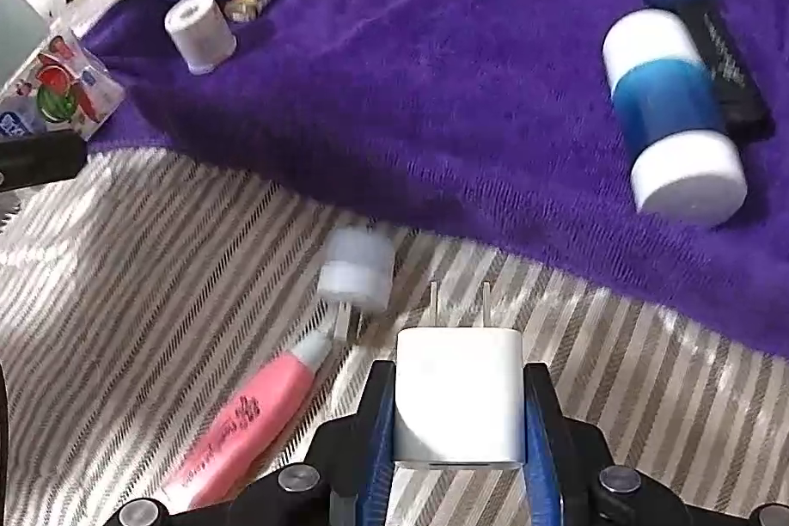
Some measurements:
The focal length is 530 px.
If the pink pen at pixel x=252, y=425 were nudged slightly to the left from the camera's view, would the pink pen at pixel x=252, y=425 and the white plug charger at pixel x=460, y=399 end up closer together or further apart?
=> Further apart
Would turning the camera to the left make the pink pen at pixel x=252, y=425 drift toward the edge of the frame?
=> No
